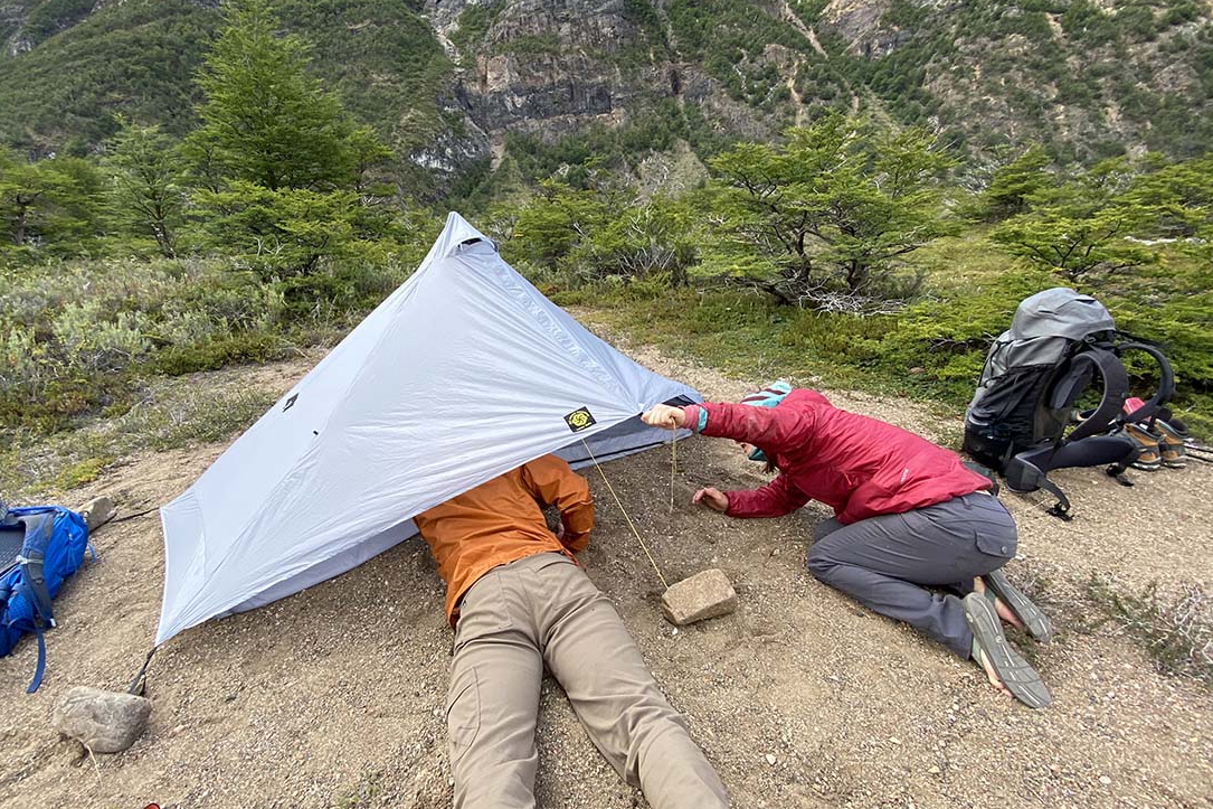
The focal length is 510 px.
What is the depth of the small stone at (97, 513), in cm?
390.0
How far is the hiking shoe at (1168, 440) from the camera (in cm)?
414.1
